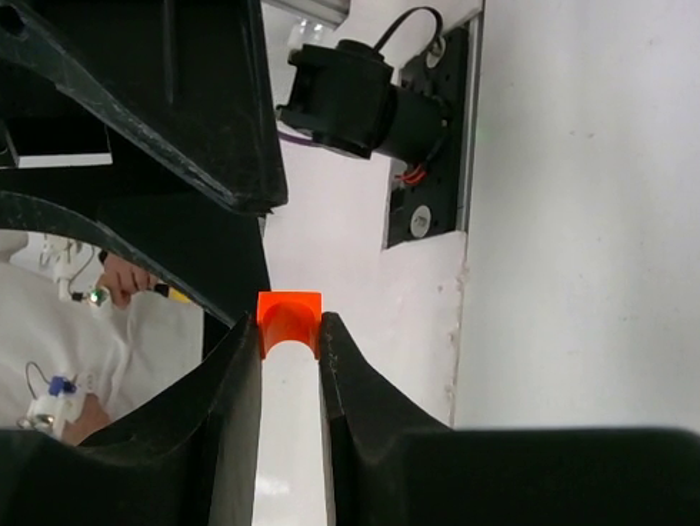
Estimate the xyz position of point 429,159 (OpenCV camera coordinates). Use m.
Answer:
(0.072, -0.094, 0.519)

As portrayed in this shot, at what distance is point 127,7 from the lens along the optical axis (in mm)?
155

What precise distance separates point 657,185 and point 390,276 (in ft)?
0.91

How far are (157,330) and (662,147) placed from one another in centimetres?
92.2

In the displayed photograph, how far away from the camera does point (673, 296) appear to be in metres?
0.31

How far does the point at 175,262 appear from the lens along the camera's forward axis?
17.5 cm

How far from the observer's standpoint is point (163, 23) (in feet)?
0.50

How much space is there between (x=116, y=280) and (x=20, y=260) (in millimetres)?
325

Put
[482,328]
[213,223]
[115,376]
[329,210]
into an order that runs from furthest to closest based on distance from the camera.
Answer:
[115,376]
[329,210]
[482,328]
[213,223]

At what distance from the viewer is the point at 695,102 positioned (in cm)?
31.7

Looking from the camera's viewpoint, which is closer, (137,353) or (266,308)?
(266,308)

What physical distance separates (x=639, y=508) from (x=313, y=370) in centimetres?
66.3

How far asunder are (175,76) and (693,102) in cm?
29.6

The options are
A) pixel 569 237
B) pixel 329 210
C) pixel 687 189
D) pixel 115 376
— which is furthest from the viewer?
pixel 115 376

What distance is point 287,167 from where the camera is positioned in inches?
35.65

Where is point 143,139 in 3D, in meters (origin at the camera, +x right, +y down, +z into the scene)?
(-0.050, -0.030, 0.133)

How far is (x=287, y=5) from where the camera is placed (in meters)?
0.76

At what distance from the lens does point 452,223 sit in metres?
0.49

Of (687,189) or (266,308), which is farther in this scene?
(687,189)

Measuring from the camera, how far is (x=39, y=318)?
969 millimetres

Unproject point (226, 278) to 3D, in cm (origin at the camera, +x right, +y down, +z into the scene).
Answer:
(-3.9, 0.5, 17.5)

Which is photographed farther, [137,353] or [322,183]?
[137,353]

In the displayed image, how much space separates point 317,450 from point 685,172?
46.5 centimetres
